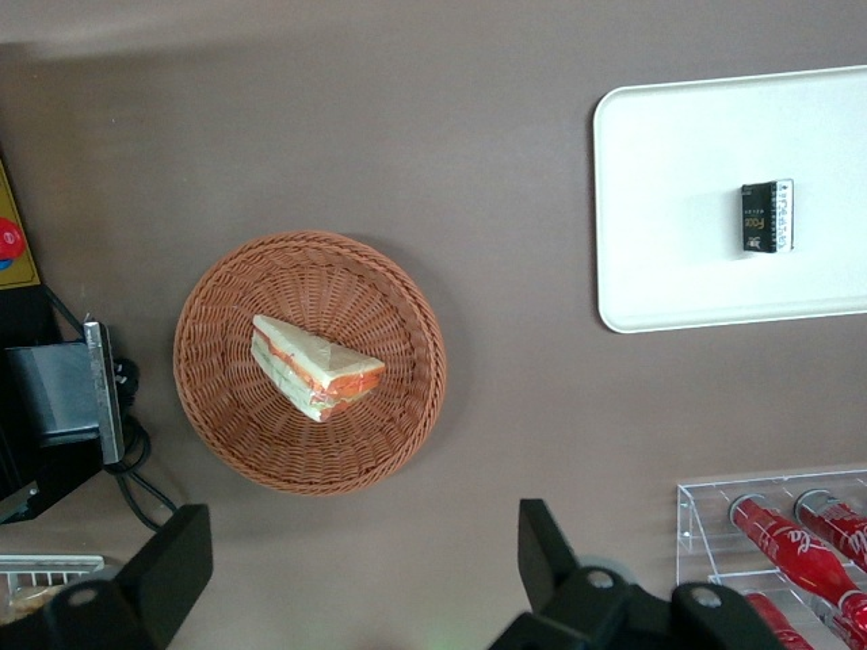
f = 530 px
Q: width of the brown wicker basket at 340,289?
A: 29.0 cm
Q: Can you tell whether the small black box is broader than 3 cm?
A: yes
